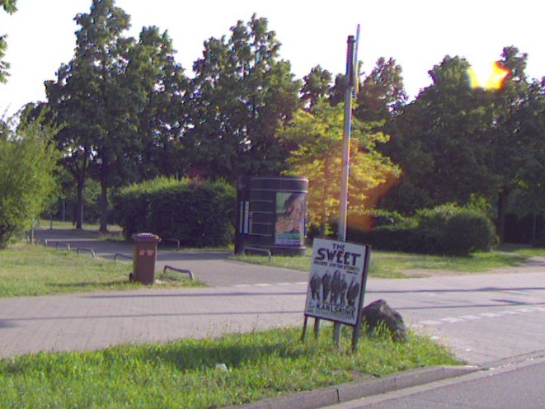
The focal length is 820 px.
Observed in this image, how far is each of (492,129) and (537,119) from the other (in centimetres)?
261

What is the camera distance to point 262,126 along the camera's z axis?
5132cm

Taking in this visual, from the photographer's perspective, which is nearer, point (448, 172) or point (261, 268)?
point (261, 268)

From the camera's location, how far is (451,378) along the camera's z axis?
9007 mm

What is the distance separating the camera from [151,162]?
47526 millimetres

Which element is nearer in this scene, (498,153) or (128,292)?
(128,292)

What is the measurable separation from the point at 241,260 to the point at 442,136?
3948 cm

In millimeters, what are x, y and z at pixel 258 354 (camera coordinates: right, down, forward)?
(-152, 1427, 8284)

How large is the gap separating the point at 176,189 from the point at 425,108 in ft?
94.0

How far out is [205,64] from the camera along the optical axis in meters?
56.9

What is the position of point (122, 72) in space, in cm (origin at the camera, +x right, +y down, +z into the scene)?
(-845, -727, 4623)

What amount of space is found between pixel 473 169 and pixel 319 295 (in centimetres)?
5106

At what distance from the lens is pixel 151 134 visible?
4851cm

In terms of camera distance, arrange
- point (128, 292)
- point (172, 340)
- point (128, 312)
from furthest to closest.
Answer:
point (128, 292) → point (128, 312) → point (172, 340)

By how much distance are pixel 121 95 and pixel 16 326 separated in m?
37.2

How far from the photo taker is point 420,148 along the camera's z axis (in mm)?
55034

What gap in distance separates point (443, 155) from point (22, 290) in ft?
157

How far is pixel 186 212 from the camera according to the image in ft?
105

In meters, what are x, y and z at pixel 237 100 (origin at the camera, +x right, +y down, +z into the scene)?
(-2.27, -6.22, 51.94)

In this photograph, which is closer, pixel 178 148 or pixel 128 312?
pixel 128 312

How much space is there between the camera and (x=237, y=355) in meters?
8.28

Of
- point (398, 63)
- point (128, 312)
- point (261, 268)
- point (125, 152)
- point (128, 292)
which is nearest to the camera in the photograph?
point (128, 312)

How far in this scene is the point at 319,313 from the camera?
31.4 feet
